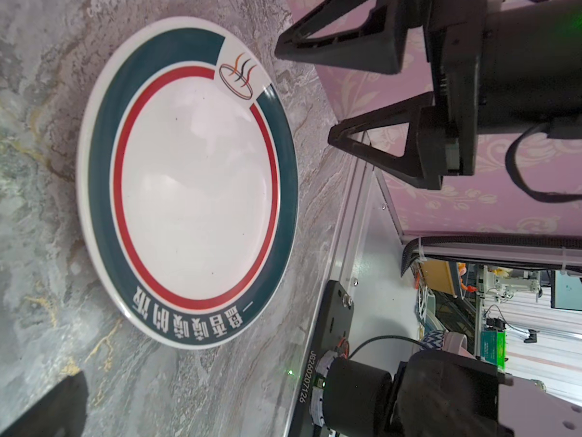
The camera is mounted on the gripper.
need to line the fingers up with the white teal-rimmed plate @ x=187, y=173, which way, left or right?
left
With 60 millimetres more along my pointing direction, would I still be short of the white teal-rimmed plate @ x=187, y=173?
Yep
